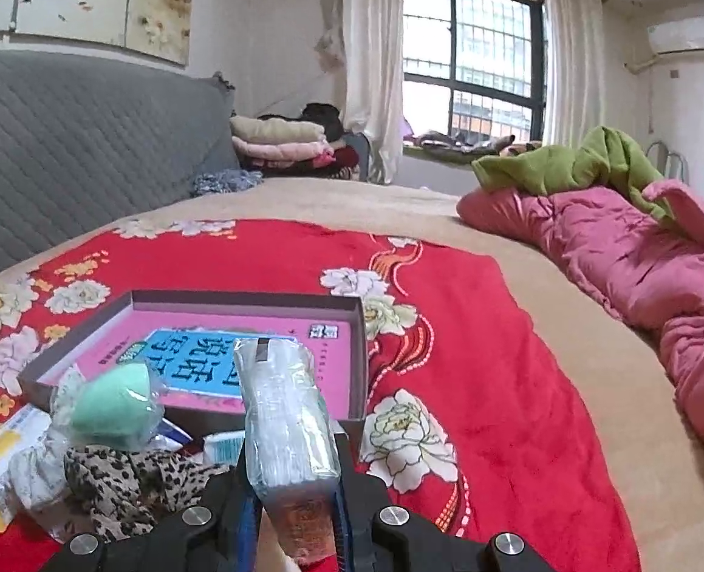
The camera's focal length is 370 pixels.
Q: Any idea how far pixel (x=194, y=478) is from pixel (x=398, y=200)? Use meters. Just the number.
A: 1.352
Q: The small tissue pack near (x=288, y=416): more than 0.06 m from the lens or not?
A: Yes
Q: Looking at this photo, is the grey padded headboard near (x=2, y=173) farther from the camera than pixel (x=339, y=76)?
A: No
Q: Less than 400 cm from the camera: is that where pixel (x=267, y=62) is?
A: Yes
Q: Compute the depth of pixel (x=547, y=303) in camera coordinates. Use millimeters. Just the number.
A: 599
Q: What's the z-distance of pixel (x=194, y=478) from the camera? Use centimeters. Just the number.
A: 15.4
